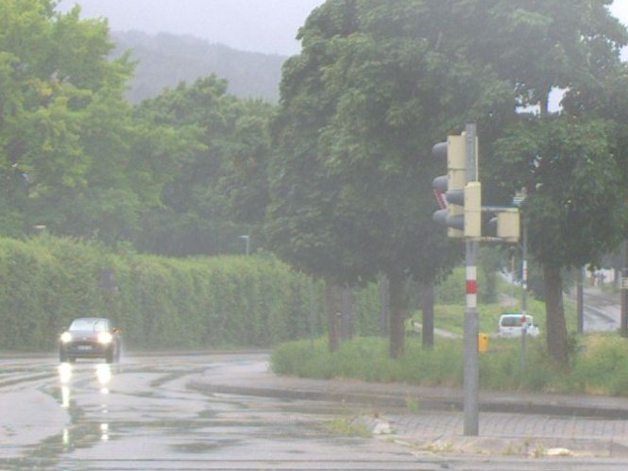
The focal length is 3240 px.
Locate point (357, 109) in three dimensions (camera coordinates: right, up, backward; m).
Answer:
(0.85, 2.47, -64.11)

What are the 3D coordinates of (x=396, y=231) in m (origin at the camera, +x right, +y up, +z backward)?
(1.62, 0.06, -63.59)

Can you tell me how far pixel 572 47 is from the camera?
52.7 metres

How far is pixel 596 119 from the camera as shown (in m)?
52.7

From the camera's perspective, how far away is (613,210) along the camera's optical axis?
178 ft

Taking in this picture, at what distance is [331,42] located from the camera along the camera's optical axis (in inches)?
2542

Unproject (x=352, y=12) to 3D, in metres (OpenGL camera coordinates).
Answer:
(0.78, 4.42, -64.79)

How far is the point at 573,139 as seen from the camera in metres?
52.0

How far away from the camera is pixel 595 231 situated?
53.9 m

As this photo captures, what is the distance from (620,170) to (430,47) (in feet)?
12.3

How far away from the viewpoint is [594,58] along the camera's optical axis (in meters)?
52.4

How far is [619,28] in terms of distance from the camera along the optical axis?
53.9m

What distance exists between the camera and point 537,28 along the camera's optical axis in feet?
172
